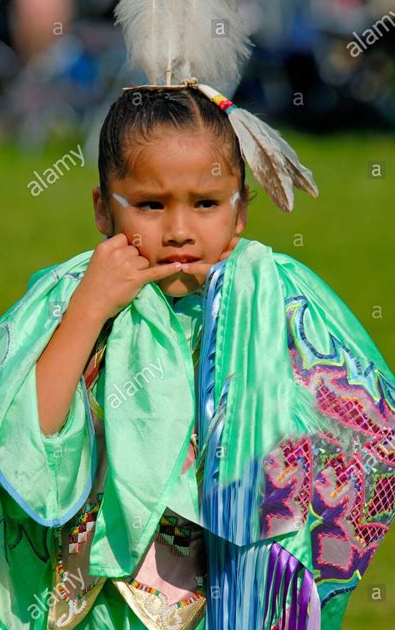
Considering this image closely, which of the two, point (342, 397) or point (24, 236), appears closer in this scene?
point (342, 397)

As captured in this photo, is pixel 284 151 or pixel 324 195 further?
pixel 324 195

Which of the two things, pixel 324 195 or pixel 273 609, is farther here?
pixel 324 195

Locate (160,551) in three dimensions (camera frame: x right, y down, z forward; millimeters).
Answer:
(-84, 535, 5803)

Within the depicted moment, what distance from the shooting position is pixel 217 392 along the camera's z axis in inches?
222

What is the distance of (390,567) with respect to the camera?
10721 mm

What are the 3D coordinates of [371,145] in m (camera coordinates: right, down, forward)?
(1.97, -1.92, 29.09)

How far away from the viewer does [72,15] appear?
87.9 ft

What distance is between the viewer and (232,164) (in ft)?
19.3

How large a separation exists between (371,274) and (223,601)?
14.4 metres

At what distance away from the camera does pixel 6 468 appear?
5659mm

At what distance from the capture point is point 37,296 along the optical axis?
6038 mm

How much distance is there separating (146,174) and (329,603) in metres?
1.04

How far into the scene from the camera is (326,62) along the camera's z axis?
98.9 ft

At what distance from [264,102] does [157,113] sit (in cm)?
2371

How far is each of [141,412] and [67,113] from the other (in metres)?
22.1

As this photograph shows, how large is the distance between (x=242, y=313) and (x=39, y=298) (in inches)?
22.8

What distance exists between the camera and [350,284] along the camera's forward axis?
63.9 feet

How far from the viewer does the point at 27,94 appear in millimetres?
28187

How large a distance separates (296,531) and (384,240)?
16.4 meters

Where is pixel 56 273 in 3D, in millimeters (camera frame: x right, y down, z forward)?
(-339, -100, 6175)
